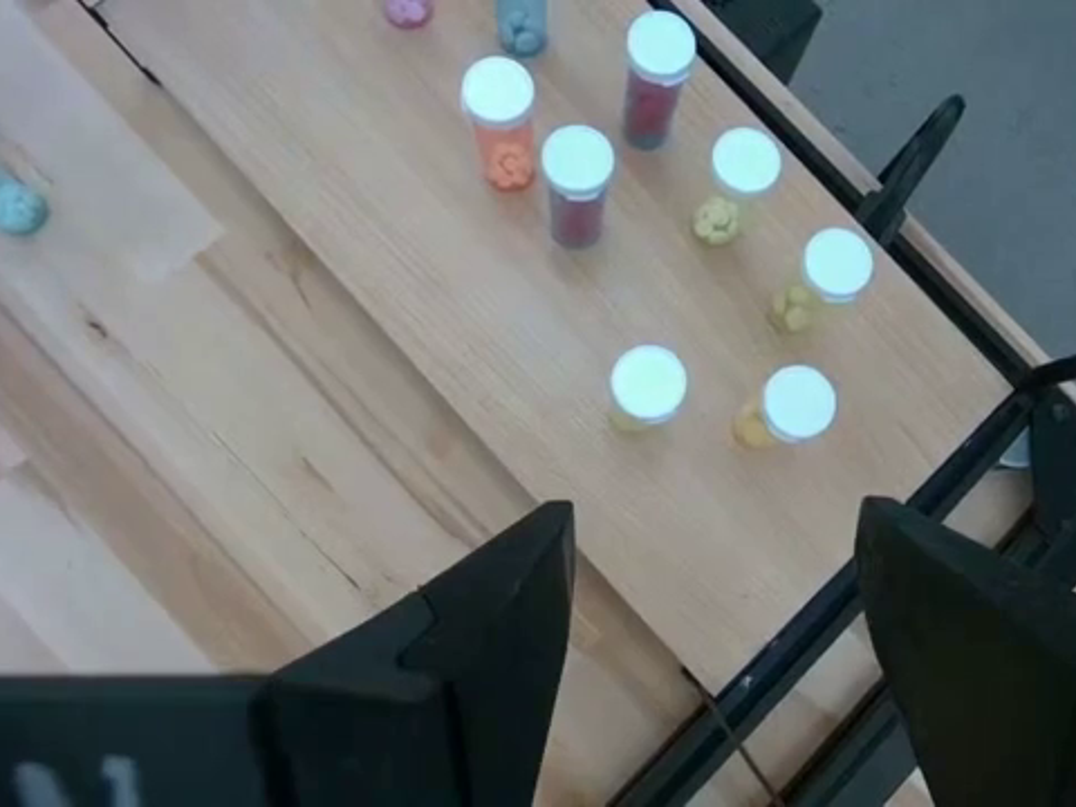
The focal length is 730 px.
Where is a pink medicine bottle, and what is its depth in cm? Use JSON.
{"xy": [657, 34], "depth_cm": 27.6}
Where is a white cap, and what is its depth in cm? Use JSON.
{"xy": [799, 400], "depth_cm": 25.9}
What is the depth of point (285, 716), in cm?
3.8
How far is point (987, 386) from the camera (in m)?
0.334
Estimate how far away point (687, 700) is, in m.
0.342
